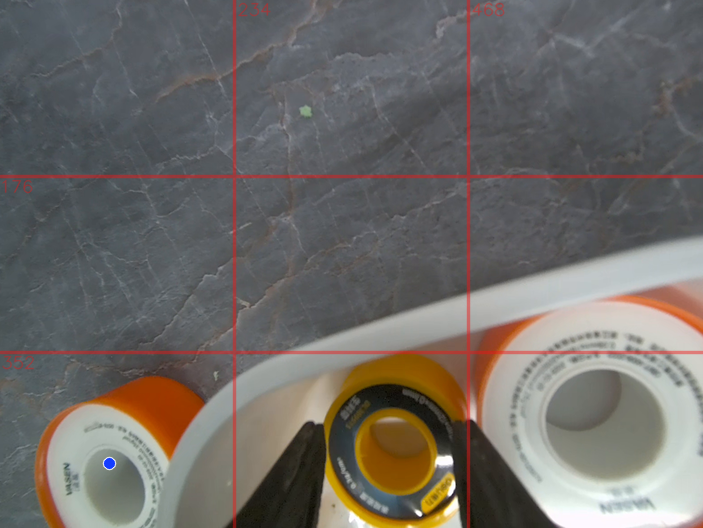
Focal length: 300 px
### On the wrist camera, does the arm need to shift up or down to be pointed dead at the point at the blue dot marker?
Down.

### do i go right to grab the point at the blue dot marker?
No.

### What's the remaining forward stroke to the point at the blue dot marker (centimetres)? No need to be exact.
2 cm.

